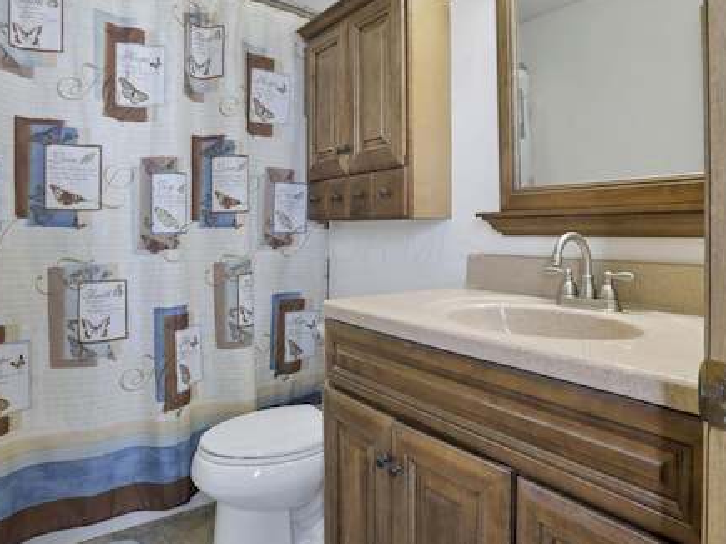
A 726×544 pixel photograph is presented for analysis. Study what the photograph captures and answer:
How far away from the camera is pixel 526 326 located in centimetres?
130

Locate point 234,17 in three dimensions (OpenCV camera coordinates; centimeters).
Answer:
(-48, -97, 186)

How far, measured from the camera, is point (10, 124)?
5.05 feet

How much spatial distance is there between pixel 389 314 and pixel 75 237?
114 centimetres

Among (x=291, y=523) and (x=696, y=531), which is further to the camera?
(x=291, y=523)

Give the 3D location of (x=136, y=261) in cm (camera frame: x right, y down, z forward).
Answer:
(-78, -4, 175)

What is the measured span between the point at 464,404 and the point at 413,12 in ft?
4.02

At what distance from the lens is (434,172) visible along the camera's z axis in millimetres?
1642

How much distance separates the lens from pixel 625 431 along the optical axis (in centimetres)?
71

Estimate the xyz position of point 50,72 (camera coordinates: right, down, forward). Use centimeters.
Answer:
(-99, -64, 159)

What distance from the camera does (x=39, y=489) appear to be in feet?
5.52

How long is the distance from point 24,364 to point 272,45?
4.72 feet

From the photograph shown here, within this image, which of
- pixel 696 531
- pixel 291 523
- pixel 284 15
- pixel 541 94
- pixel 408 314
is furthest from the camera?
pixel 284 15

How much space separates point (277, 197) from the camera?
2052 mm

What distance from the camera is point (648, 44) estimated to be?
3.84ft

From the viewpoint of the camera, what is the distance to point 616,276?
1205mm

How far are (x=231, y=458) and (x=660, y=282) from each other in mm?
1244

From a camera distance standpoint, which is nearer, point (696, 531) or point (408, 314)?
point (696, 531)

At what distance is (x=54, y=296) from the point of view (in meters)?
1.65

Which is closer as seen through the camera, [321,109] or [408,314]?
[408,314]

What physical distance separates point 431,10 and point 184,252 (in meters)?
1.19

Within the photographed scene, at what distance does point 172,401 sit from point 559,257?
1392 millimetres

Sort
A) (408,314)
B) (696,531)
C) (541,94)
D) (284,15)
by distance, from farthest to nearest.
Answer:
(284,15) > (541,94) > (408,314) > (696,531)
